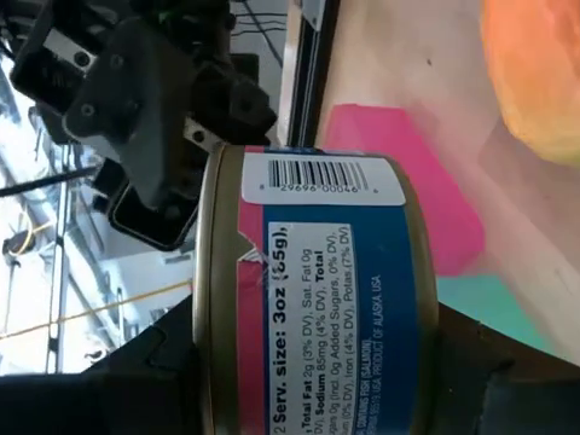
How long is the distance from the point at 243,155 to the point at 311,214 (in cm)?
2.2

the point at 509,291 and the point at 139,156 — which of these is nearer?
the point at 139,156

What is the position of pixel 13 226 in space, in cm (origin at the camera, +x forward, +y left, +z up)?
(317.7, 234.8, -7.6)

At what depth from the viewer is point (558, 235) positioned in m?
0.257

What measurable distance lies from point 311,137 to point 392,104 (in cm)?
22.3

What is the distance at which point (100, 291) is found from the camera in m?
3.535

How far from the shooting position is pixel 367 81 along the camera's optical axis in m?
0.448

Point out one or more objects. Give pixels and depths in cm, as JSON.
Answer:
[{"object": "can", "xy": [319, 296], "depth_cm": 6.8}]

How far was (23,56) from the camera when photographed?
15.6cm

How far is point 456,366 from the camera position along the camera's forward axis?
6.7cm

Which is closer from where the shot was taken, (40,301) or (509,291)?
(509,291)

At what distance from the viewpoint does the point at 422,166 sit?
13.94 inches

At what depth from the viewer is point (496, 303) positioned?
29.1 cm

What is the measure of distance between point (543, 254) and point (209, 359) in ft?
0.901

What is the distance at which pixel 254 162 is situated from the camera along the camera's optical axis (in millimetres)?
84

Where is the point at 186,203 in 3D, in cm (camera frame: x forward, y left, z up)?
(23.4, 6.2, 0.8)

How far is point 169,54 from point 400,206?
0.121 metres
